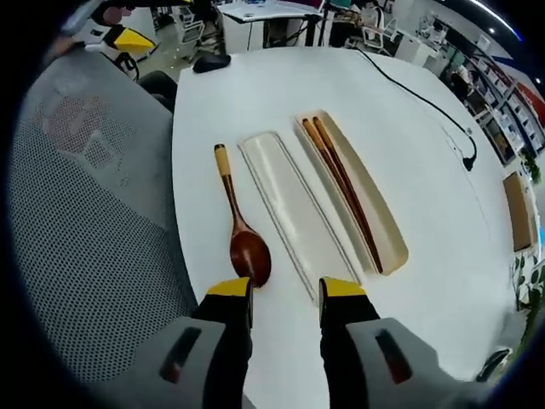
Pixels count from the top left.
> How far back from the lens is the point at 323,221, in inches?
7.9 inches.
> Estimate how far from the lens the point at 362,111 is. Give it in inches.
I'd estimate 11.2 inches.
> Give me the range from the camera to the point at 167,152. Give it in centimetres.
I'd say 24.5 centimetres.
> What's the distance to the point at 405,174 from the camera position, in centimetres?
The camera is 23.3 centimetres from the point at 405,174.
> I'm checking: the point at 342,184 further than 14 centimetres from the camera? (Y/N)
Y
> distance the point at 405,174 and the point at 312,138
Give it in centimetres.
The distance is about 16.0 centimetres.
